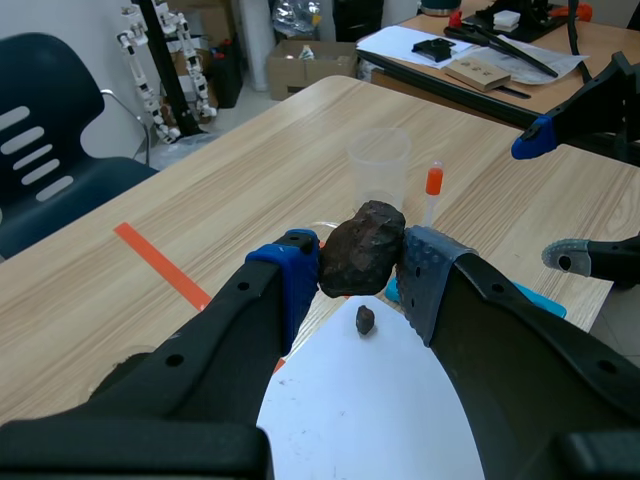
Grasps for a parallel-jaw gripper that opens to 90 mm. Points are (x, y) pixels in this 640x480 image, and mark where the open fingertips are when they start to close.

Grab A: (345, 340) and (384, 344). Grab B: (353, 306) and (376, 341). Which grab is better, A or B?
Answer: B

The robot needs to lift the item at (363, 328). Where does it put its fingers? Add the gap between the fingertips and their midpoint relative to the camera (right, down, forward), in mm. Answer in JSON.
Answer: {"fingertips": [[346, 323], [384, 325]], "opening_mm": 38, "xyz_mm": [43, 79, 402]}

